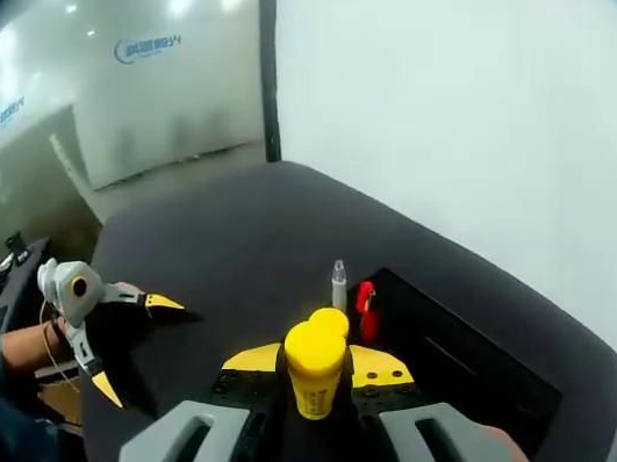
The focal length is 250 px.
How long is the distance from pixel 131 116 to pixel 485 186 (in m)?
1.00

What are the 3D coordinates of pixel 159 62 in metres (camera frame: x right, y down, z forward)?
(-0.509, -0.570, 0.571)

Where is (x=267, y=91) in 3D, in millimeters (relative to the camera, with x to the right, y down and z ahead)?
(-159, -532, 821)

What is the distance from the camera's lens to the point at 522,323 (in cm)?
24.5

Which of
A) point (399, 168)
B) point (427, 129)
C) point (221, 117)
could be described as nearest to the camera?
point (427, 129)

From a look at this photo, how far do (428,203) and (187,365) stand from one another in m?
0.51

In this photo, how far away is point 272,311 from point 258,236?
0.649 ft

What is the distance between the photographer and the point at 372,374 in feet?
0.26

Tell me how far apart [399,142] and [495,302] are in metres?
0.37

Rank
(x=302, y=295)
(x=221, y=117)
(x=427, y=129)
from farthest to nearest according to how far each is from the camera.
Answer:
(x=221, y=117) → (x=427, y=129) → (x=302, y=295)

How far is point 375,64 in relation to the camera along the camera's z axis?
436mm

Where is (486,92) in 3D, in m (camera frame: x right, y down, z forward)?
(0.285, -0.228, 0.274)

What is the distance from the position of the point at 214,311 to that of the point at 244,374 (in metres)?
0.27

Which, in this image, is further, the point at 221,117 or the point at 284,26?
the point at 221,117

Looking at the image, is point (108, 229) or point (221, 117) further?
point (221, 117)

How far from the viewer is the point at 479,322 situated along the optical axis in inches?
10.56

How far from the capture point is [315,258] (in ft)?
1.37

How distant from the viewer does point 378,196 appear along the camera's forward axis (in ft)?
1.94

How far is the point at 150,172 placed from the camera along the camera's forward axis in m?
0.76

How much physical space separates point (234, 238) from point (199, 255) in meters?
0.08

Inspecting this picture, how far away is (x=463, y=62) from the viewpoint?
0.28 m

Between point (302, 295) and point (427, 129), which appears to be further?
point (427, 129)

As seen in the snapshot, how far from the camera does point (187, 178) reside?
2.788 feet
